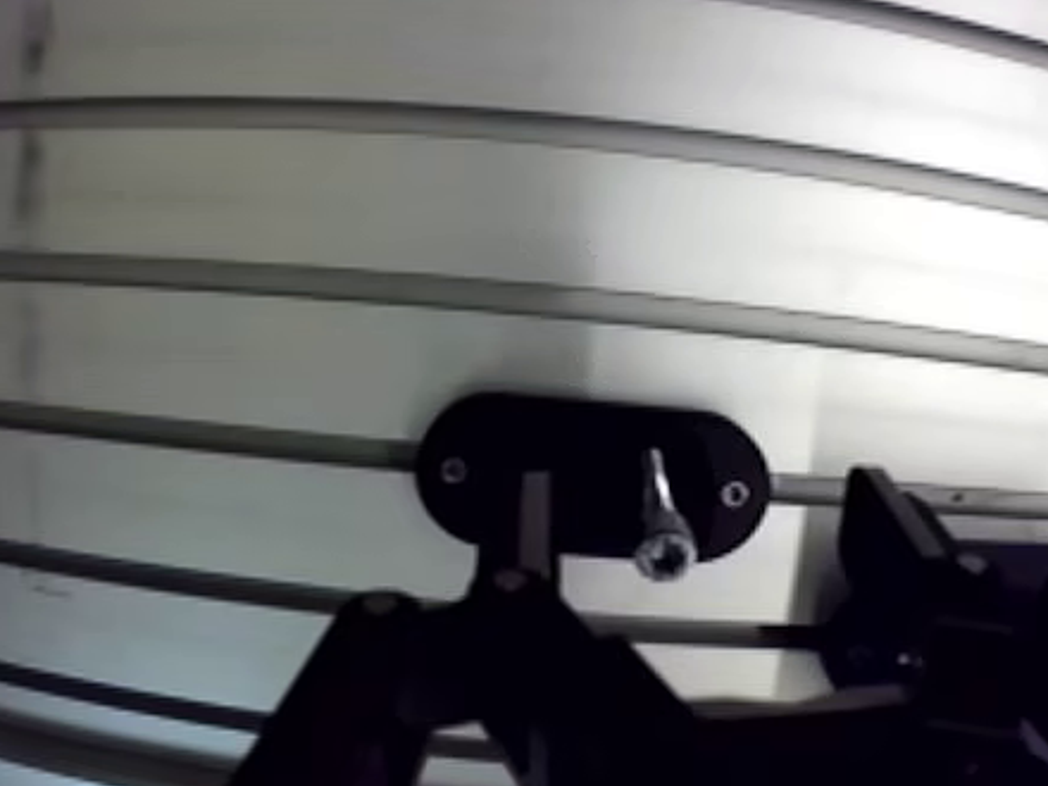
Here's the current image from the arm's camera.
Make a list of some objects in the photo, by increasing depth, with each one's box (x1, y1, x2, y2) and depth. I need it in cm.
1. silver metal bolt: [634, 448, 698, 581], 22.6 cm
2. black oval plate: [414, 393, 772, 562], 25.9 cm

